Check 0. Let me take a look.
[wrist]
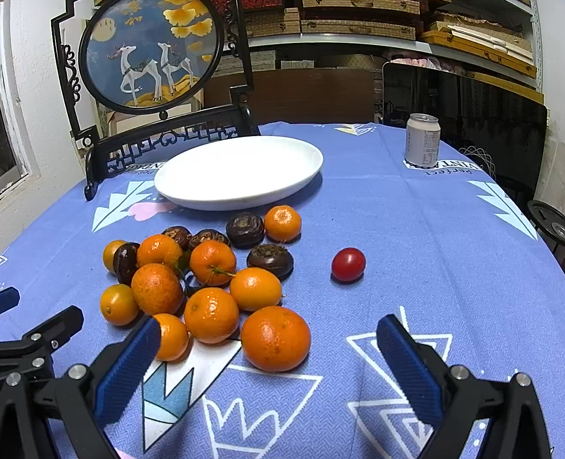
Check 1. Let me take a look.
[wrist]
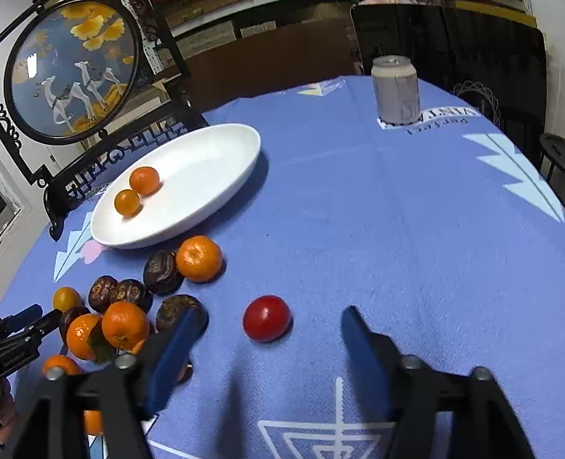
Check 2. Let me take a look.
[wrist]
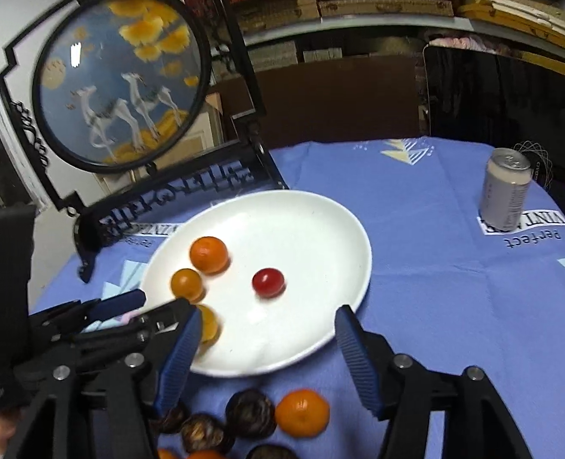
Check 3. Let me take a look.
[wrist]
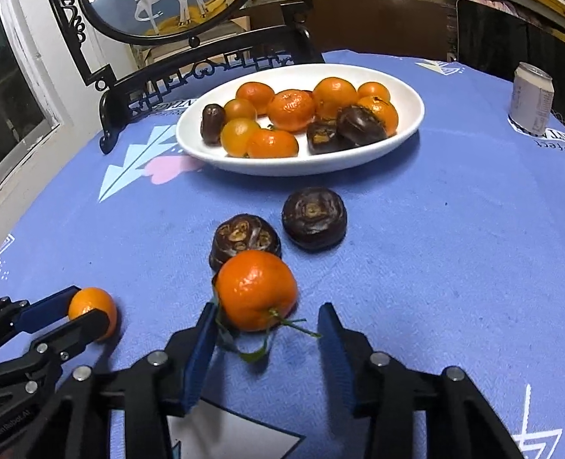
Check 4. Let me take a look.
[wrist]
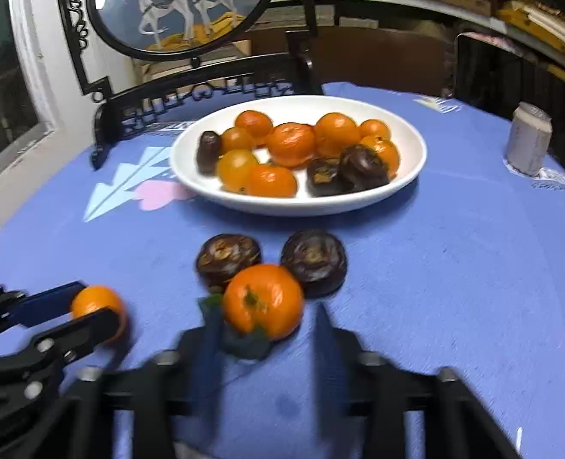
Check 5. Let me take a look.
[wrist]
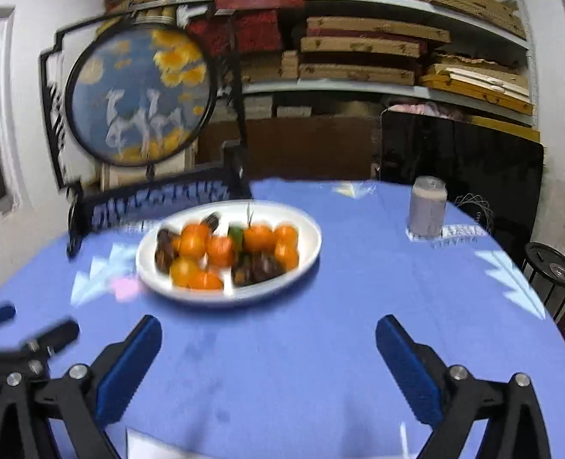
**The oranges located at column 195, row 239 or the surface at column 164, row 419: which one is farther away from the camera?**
oranges located at column 195, row 239

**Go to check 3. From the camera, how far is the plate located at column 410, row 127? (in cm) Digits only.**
17.4

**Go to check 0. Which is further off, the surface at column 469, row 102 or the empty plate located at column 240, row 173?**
surface at column 469, row 102

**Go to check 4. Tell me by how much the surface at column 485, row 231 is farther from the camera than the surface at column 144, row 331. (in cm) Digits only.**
3.7

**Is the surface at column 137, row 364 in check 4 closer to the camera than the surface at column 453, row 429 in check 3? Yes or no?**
no

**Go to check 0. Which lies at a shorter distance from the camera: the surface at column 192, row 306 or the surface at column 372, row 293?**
surface at column 192, row 306

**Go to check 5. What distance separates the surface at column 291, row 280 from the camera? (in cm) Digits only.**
27.4

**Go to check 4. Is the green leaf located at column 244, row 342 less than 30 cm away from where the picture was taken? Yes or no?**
yes

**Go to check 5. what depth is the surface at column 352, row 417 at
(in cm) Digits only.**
15.9

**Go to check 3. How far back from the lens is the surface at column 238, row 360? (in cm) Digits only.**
12.4

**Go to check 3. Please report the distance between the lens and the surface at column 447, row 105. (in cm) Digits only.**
26.9

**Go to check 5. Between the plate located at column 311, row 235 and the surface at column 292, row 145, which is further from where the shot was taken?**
surface at column 292, row 145

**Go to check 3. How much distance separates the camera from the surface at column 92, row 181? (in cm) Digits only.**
29.3

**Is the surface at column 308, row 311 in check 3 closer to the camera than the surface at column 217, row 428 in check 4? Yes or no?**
no

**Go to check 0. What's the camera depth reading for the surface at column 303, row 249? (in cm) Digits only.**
26.4

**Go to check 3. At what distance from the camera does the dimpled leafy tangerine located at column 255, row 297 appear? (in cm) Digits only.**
11.3

